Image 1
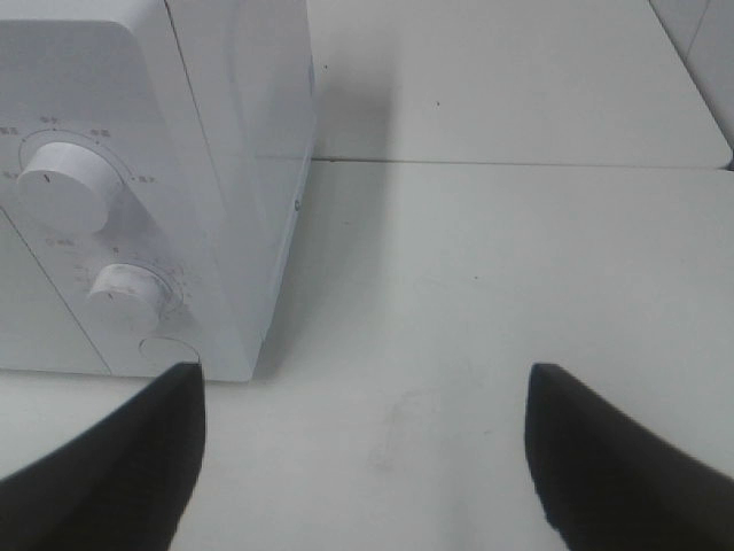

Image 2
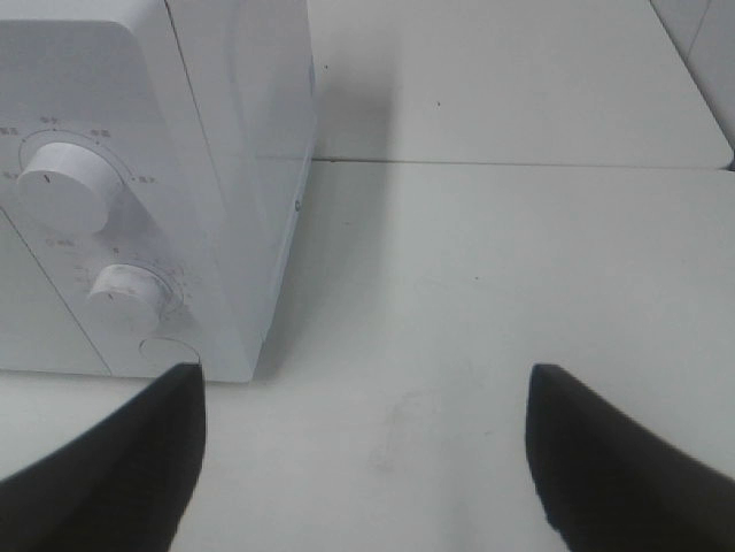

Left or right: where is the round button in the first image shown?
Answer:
Left
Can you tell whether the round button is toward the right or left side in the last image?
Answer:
Left
